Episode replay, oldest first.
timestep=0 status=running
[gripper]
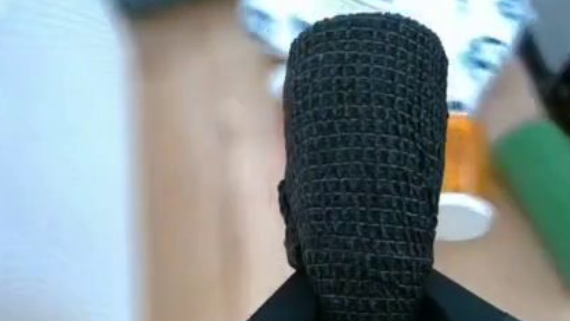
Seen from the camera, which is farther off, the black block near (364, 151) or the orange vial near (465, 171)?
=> the orange vial
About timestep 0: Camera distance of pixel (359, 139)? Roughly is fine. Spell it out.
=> nine centimetres
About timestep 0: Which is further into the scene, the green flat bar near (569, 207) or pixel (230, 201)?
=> pixel (230, 201)
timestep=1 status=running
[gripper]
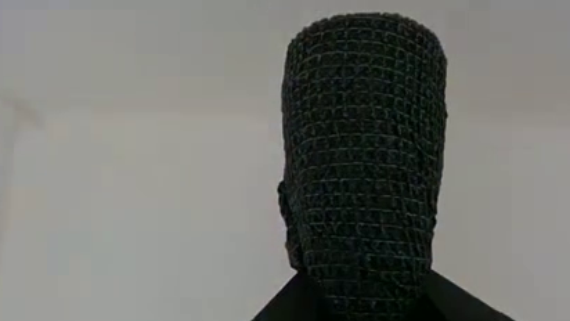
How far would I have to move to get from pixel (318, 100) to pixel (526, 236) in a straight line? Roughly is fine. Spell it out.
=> fifteen centimetres
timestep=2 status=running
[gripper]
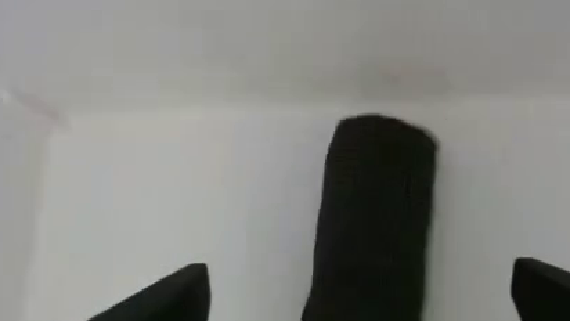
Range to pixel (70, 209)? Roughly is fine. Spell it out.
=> twenty-five centimetres
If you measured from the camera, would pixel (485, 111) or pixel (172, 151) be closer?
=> pixel (485, 111)
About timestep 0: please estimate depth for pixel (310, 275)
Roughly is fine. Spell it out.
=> nine centimetres
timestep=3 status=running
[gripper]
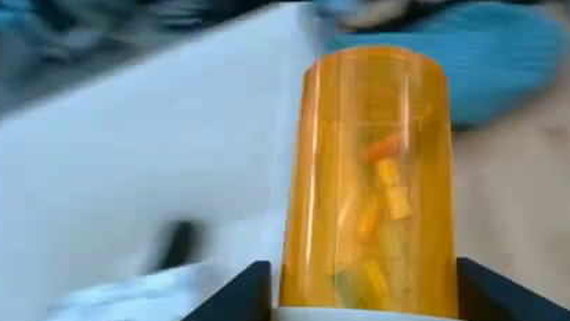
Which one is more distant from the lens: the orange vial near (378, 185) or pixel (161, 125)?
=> pixel (161, 125)
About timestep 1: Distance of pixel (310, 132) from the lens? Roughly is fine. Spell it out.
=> nine centimetres
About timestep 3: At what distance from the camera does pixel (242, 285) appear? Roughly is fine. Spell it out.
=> nine centimetres
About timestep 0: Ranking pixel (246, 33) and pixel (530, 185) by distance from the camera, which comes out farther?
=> pixel (246, 33)
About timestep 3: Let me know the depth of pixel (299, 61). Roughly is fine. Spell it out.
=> thirty-eight centimetres
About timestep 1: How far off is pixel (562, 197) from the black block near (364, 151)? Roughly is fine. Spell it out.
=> sixteen centimetres
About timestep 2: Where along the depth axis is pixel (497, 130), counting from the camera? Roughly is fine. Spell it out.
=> twenty-one centimetres
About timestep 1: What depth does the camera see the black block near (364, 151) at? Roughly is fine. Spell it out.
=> nine centimetres
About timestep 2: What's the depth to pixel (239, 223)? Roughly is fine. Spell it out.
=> twenty-three centimetres
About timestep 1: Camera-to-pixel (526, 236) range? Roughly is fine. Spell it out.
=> nineteen centimetres
